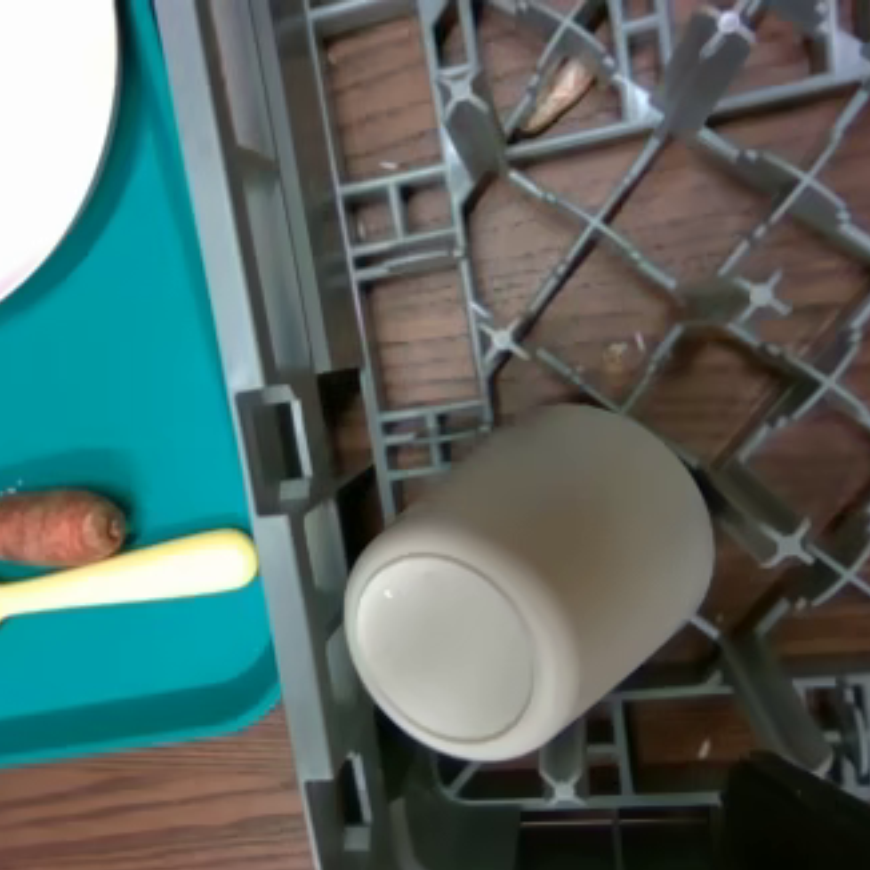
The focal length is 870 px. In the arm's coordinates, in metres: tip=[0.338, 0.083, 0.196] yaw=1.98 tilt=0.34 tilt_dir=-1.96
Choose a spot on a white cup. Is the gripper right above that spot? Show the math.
White cup: at (527, 583)
Spot straight below the gripper: (421, 563)
Gap right in the picture ≈ 0.022 m
Gap up in the picture ≈ -0.001 m
Picture right, in the arm's axes = (cos(yaw), sin(yaw)) = (cos(1.98), sin(1.98)) = (-0.398, 0.917)
Picture up, in the arm's axes = (-sin(yaw), cos(yaw)) = (-0.917, -0.398)
Move = gap right × picture right + gap up × picture up = 0.022 × (-0.398, 0.917) + (-0.001) × (-0.917, -0.398) = (-0.008, 0.021) m
Target = tip + move = (0.338, 0.083) + (-0.008, 0.021) = (0.330, 0.104) m
Length of the move = √((-0.008)² + 0.021²) = 0.022 m
Lined up (within 0.02 m)? 0.022 ≥ 0.02, so no
